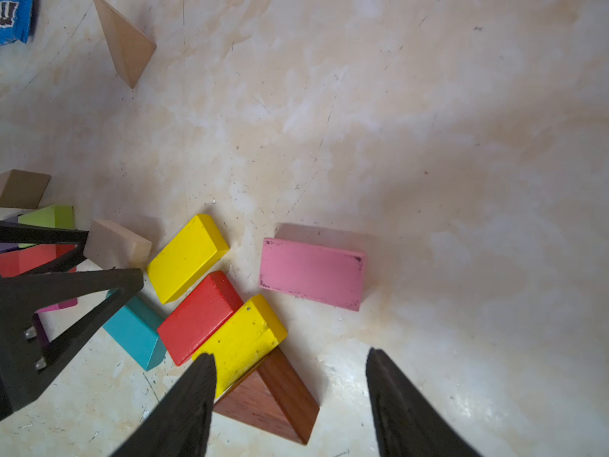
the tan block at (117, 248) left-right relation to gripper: left
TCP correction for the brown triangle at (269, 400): left: 11 millimetres, down: 55 millimetres
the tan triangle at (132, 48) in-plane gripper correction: left: 128 millimetres, up: 111 millimetres
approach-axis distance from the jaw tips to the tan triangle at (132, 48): 178 millimetres
